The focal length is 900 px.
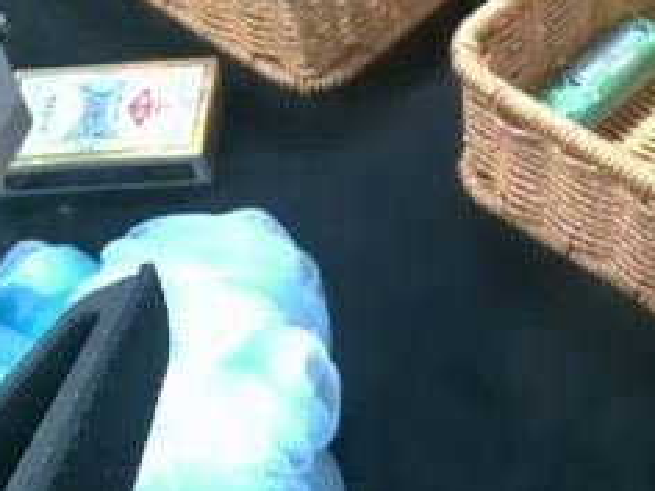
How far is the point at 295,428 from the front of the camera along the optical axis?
241 mm

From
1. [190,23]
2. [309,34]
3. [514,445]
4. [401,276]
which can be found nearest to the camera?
[514,445]

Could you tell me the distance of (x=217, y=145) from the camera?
0.424m

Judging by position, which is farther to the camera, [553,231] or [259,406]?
[553,231]

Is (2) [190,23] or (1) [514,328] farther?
(2) [190,23]

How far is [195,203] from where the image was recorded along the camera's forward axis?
406 millimetres

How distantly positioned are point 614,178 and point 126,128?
0.711 feet

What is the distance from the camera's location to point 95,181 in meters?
0.415

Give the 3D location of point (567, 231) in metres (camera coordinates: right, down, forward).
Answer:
(0.093, -0.005, 0.345)

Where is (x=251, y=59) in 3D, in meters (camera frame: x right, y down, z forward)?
(-0.034, -0.087, 0.447)

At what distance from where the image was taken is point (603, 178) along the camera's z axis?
30.7 cm

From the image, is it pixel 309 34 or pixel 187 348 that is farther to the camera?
pixel 309 34

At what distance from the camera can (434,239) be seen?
372 millimetres

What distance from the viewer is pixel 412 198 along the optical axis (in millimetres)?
387

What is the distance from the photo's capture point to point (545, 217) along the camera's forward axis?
351 millimetres

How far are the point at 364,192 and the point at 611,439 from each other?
15.1 cm

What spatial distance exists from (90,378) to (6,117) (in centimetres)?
14.8

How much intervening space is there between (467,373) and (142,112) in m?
0.191

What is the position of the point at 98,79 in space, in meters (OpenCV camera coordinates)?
(-0.103, -0.075, 0.437)

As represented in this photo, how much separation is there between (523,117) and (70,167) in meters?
0.201

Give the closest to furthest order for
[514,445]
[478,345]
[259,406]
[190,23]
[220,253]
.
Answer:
[259,406] → [220,253] → [514,445] → [478,345] → [190,23]

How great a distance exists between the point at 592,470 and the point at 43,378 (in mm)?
238

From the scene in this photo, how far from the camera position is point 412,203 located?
0.385 meters
